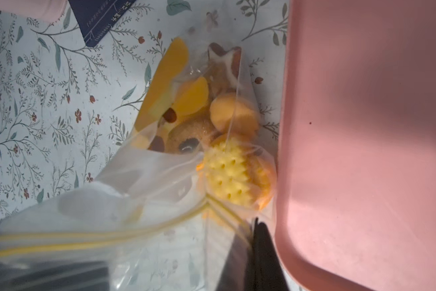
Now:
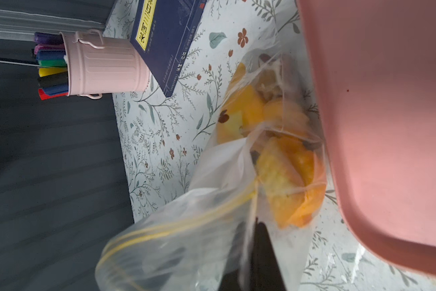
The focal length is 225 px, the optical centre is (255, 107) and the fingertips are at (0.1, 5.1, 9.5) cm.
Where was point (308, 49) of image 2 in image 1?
[285, 68]
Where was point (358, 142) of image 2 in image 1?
[305, 174]
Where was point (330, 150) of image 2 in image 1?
[279, 174]
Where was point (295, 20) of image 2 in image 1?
[277, 29]
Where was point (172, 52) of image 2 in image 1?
out of view
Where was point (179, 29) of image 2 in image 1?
out of view
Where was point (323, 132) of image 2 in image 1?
[277, 155]
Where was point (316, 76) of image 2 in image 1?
[286, 99]
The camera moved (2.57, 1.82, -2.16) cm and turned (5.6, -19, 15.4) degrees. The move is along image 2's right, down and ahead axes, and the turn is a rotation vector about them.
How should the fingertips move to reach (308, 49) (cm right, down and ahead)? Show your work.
In image 1: (285, 68)
Lens distortion: small
Corrected for the turn = (285, 68) rotated by (-5.6, 19, -15.4) degrees = (356, 70)
Parallax in x = 356 − 308 = 48 px
Pixels from centre = 356 − 255 = 101 px
Depth = (focal length × move right − pixels from centre × move ahead) / parallax = (225 × 2.57 − 101 × (-2.16)) / 48 = (578.25 − (-218.16)) / 48 = 796.41 / 48 = 16.6 cm
Right of the camera ≈ 3.9 cm
Down from the camera ≈ -4.0 cm
From the fingertips = (right, down, depth) − fingertips = (3.9, -4.0, 16.6) − (0.1, 5.1, 9.5) = (3.8, -9.1, 7.1) cm
Between the fingers? no
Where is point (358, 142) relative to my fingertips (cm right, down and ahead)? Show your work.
In image 1: (305, 174)
Lens distortion: small
Corrected for the turn = (305, 174) rotated by (-5.6, 19, -15.4) degrees = (420, 181)
Parallax in x = 420 − 358 = 62 px
Pixels from centre = 420 − 255 = 165 px
Depth = (focal length × move right − pixels from centre × move ahead) / parallax = (225 × 2.57 − 165 × (-2.16)) / 62 = (578.25 − (-356.4)) / 62 = 934.65 / 62 = 15.1 cm
Right of the camera ≈ 7.0 cm
Down from the camera ≈ 2.2 cm
From the fingertips = (right, down, depth) − fingertips = (7.0, 2.2, 15.1) − (0.1, 5.1, 9.5) = (6.9, -2.9, 5.6) cm
Between the fingers? no
